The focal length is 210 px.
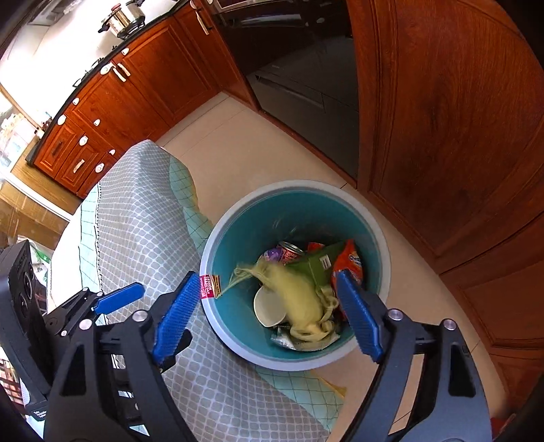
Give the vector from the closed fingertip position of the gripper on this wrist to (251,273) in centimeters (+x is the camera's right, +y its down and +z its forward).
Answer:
(-2.7, 4.0, 16.0)

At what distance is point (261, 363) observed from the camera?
0.19 meters

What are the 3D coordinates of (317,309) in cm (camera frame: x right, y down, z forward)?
(6.5, 12.3, 26.0)

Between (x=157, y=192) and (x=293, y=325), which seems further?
(x=157, y=192)

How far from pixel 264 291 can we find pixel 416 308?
49.2 cm

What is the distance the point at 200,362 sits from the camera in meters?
0.17

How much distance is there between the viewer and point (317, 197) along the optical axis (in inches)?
10.64

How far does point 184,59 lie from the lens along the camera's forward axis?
2.891ft

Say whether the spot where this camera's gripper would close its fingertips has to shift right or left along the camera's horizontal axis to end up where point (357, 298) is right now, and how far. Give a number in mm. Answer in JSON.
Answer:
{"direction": "right", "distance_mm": 39}

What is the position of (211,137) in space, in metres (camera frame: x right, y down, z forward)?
(-0.324, -0.461, 1.087)

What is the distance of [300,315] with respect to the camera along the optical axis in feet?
0.85

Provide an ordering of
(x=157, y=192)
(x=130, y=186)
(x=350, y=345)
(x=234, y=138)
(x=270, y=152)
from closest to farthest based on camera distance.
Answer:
(x=350, y=345)
(x=130, y=186)
(x=157, y=192)
(x=270, y=152)
(x=234, y=138)

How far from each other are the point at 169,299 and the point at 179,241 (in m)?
0.25

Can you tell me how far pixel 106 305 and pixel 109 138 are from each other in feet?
4.29

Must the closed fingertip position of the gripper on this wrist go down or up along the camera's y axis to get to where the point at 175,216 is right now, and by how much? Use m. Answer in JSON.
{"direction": "up", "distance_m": 0.041}

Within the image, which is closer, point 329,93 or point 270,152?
point 329,93

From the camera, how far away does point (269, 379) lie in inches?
8.85

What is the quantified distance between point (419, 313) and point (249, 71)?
3.314 ft

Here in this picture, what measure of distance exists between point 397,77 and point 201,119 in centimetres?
126.9

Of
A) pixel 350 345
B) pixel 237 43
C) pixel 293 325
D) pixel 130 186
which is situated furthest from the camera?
pixel 237 43

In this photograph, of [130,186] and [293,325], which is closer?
[293,325]

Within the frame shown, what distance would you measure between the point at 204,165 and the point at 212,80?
1.988 ft

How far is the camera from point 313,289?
27.9 cm

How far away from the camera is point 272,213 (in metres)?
0.32

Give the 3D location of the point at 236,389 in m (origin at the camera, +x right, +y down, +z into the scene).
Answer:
(-0.036, 0.190, 0.174)

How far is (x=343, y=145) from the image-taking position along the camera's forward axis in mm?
520

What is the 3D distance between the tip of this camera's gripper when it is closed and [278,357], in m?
0.14
